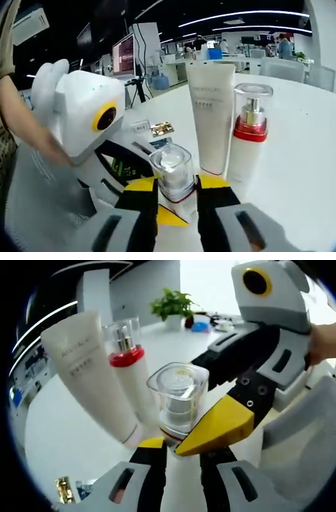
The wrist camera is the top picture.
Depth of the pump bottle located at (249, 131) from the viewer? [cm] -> 10.8 centimeters
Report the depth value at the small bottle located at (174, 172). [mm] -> 91 millimeters
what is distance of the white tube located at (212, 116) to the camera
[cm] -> 14.1 centimeters
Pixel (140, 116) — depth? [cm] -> 51.4 centimeters
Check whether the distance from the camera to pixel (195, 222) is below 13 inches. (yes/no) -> yes
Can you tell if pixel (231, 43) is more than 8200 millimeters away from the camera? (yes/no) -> no
